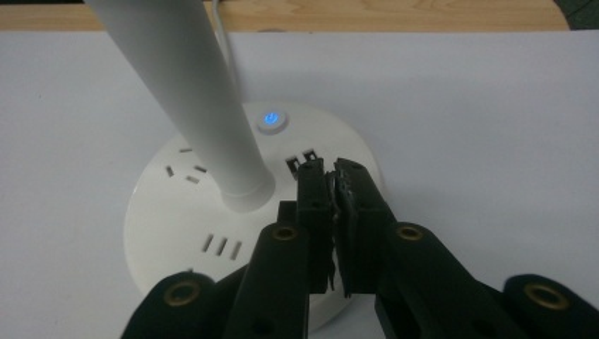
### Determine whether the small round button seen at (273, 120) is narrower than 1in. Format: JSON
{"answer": true}

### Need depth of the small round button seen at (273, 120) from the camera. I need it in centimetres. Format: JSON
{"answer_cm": 15.4}

